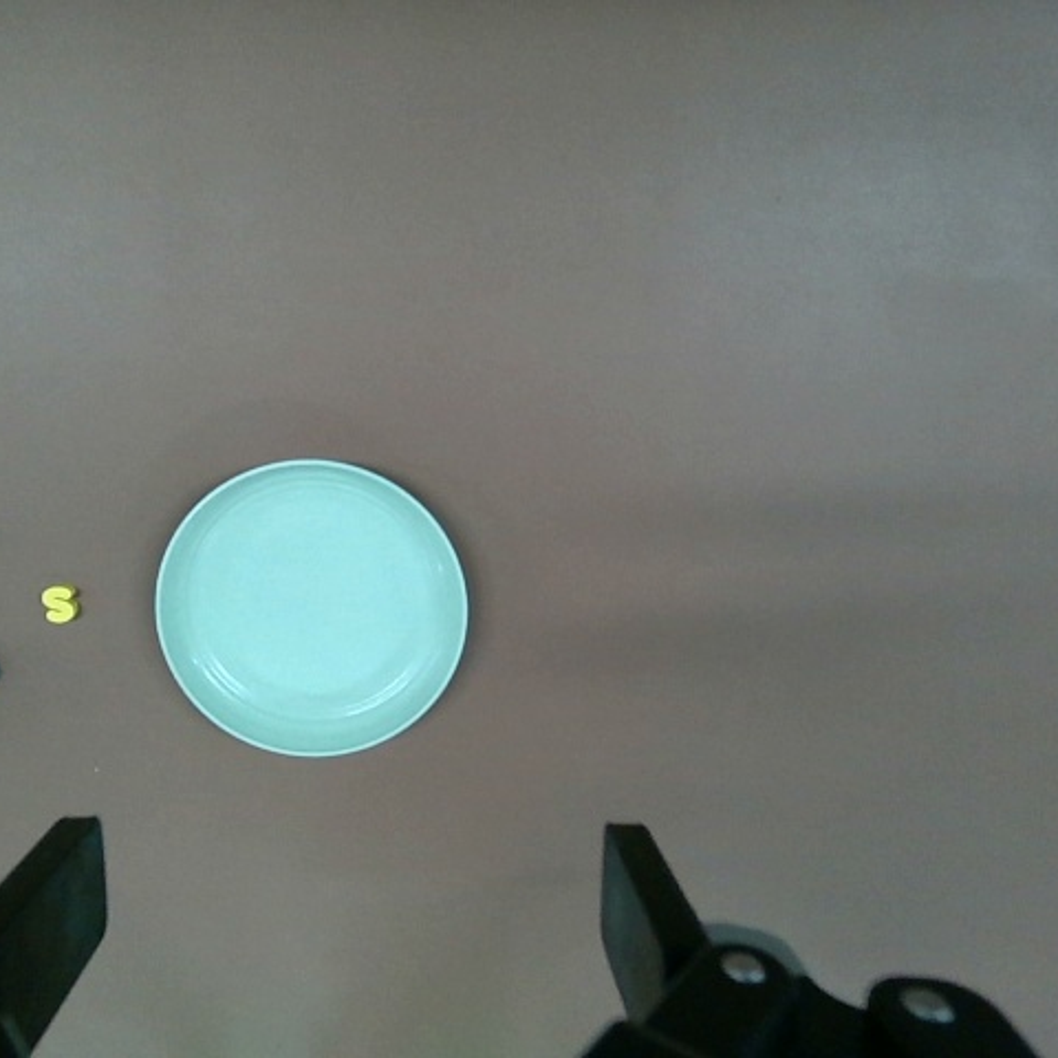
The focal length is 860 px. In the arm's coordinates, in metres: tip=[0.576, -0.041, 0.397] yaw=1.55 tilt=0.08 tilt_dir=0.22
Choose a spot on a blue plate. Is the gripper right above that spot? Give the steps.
Blue plate: at (311, 585)
Where the gripper would land: (382, 508)
Offset right in the picture ≈ -0.047 m
Offset up in the picture ≈ -0.051 m
Picture right, in the arm's axes = (cos(yaw), sin(yaw)) = (cos(1.55), sin(1.55)) = (0.021, 1.000)
Picture up, in the arm's axes = (-sin(yaw), cos(yaw)) = (-1.000, 0.021)
Move = offset right * picture right + offset up * picture up = -0.047 * (0.021, 1.000) + (-0.051) * (-1.000, 0.021) = (0.050, -0.048) m
New position = tip + move = (0.576, -0.041) + (0.050, -0.048) = (0.626, -0.089) m
Distance to move = sqrt(0.050^2 + (-0.048)^2) = 0.069 m
Lined up (within 0.02 m)? 0.069 >= 0.02, so no
